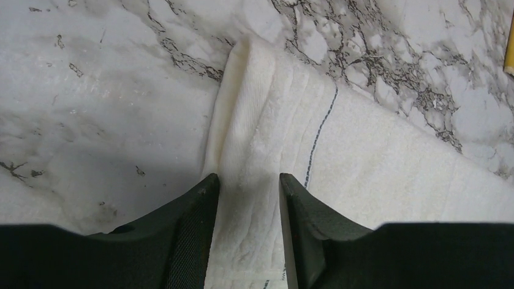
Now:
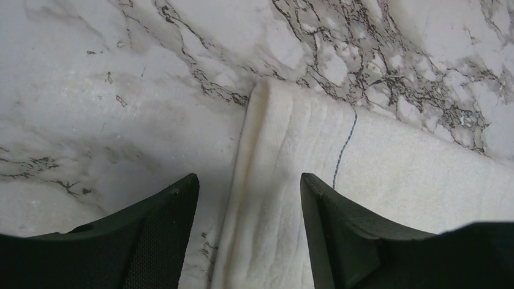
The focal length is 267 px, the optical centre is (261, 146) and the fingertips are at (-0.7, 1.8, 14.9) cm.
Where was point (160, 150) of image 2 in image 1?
[125, 127]
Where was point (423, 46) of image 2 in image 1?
[401, 27]
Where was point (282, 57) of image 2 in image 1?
[259, 30]
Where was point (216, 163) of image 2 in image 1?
[188, 142]
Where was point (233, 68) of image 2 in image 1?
[206, 38]
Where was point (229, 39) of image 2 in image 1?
[202, 6]
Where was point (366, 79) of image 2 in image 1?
[346, 57]
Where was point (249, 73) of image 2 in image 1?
[224, 45]
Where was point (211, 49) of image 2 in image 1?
[182, 15]
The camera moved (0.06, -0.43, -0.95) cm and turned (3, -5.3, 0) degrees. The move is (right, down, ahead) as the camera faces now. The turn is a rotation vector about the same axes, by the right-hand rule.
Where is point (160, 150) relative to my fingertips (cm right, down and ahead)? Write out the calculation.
In image 1: (125, 127)
Lens distortion: small
Corrected for the turn = (125, 127) rotated by (-3, 5.3, 0) degrees = (155, 142)
Parallax in y = 142 - 150 = -8 px, too small to triangulate
Estimated depth ≈ 14.4 cm
Right of the camera = (x - centre x) · depth / focal length = (160 - 261) · 14.4 / 267 = -5.4 cm
Down from the camera = (y - centre y) · depth / focal length = (150 - 146) · 14.4 / 267 = 0.2 cm
Offset = (right, down, depth) - fingertips = (-5.4, 0.2, 14.4) - (-0.7, 1.8, 14.9) = (-4.7, -1.6, -0.5) cm
If I closed now, would that point be between the fingertips? maybe
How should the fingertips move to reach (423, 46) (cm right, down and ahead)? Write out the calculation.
In image 1: (401, 27)
Lens distortion: small
Corrected for the turn = (401, 27) rotated by (-3, 5.3, 0) degrees = (431, 37)
Parallax in y = 37 - 46 = -9 px, too small to triangulate
Estimated depth ≈ 24.0 cm
Right of the camera ≈ 14.7 cm
Down from the camera ≈ -9.1 cm
Offset = (right, down, depth) - fingertips = (14.7, -9.1, 24.0) - (-0.7, 1.8, 14.9) = (15.4, -10.9, 9.1) cm
If I closed now, would that point be between the fingertips? no
